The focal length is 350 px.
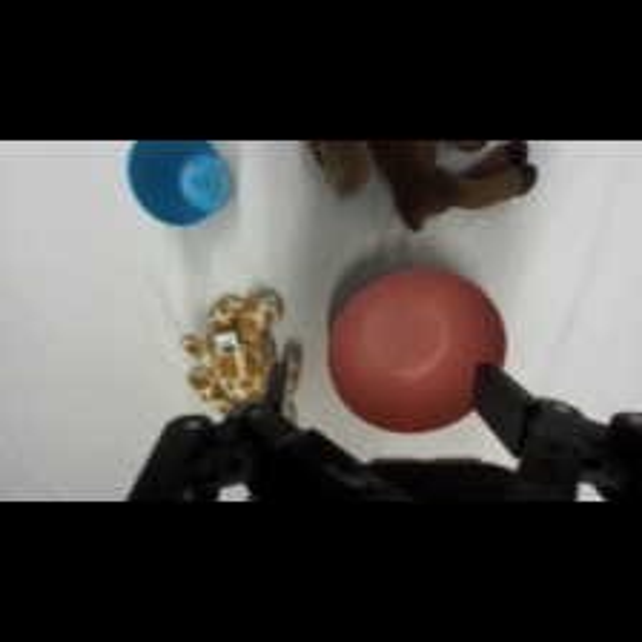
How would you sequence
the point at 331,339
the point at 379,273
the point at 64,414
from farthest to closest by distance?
the point at 64,414, the point at 379,273, the point at 331,339

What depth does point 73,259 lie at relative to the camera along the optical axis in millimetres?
378

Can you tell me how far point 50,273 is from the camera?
383mm

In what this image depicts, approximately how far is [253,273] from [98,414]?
0.271m

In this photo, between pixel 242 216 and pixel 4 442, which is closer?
pixel 242 216

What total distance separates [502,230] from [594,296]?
0.436 ft

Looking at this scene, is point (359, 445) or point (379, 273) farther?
point (359, 445)

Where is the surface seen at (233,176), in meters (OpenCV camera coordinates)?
(-0.090, -0.152, 0.352)

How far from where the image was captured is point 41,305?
394 millimetres

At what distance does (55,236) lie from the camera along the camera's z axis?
0.371 m

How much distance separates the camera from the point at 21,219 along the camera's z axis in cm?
36.7

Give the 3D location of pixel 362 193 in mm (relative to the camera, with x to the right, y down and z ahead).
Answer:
(41, -136, 356)

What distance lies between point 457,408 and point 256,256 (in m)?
0.270

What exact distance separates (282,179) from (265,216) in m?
0.041

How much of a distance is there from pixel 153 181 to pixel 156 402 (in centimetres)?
26.0

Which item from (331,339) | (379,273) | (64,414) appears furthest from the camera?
(64,414)

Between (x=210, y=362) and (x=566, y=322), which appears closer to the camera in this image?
(x=210, y=362)

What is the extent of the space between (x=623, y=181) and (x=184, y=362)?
50.9 centimetres

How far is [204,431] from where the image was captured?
99 mm

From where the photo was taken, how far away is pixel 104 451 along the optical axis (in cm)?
45.2

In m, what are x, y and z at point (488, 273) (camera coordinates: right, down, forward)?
(0.182, -0.057, 0.379)

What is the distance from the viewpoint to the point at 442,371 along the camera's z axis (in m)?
0.396

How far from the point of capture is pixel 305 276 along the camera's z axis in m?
0.381
